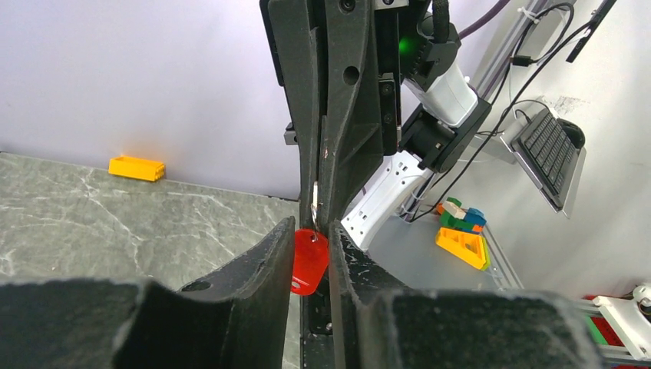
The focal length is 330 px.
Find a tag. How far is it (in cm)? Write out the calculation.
Pixel: (310, 241)
Edges: (308, 294), (313, 230)
Apparent size = √((313 - 308)² + (294 - 230)²) = 64 px
Real size ≈ 3.0 cm
Depth = focal length × real size / apparent size = 330 × 3.0 / 64 = 15.5 cm
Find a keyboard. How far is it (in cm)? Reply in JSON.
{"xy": [548, 150], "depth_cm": 66.3}
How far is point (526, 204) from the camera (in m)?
1.19
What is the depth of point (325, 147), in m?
0.16
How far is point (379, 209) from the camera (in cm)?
55.1
